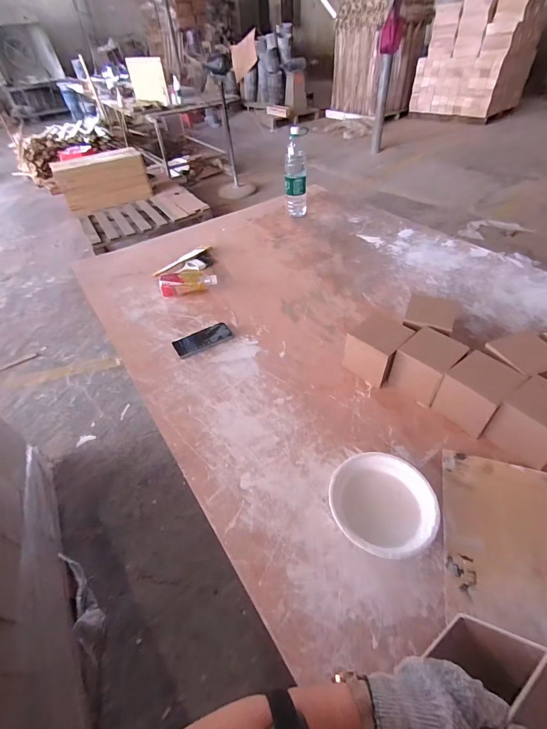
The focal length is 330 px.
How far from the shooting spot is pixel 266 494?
62.7 centimetres

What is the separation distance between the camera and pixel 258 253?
1.265 m

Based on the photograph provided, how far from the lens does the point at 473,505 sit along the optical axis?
582 millimetres

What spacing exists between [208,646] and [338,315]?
3.571 feet

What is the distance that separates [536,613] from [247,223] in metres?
1.464

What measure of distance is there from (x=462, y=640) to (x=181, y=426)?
58.5cm

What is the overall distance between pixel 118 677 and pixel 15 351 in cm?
182.1

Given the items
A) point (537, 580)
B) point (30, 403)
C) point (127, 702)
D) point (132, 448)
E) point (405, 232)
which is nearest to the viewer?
point (537, 580)

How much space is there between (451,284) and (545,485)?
0.664 meters

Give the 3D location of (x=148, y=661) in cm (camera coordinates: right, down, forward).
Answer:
(-38.4, 91.4, 102.8)

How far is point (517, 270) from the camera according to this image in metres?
1.084

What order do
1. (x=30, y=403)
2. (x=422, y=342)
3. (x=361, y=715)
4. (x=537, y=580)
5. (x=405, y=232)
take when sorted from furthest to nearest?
1. (x=30, y=403)
2. (x=405, y=232)
3. (x=422, y=342)
4. (x=537, y=580)
5. (x=361, y=715)

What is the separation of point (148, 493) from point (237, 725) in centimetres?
119.9

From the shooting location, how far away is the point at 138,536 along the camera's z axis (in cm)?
126.5

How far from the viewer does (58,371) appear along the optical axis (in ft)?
6.274

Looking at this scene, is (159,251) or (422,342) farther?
(159,251)

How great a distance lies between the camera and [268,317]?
994 millimetres

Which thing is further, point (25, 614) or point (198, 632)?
point (198, 632)

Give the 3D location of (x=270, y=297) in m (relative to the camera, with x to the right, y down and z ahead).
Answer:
(-0.008, -0.212, 1.063)

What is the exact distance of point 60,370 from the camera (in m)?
1.928

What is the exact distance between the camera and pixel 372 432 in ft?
2.323

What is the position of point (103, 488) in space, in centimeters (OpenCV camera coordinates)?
(-69.6, 50.8, 136.7)

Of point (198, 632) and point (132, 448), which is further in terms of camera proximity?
point (132, 448)
